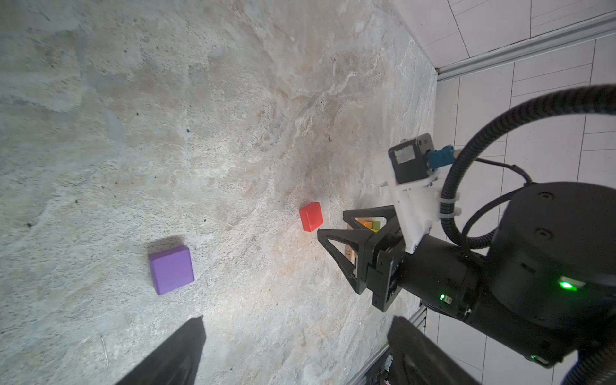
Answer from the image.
Starting above the red cube at x=311, y=214, does the gripper need to move left in the image to reach the purple cube at x=170, y=263? Yes
To find the purple cube at x=170, y=263 in the image after spotting the red cube at x=311, y=214, should I look right or left? Left
Would a camera move just long enough to touch the red cube at x=311, y=214 be too short to touch the purple cube at x=170, y=263? No
Would a depth camera at this viewpoint give the purple cube at x=170, y=263 a lesser depth reading than the red cube at x=311, y=214? Yes
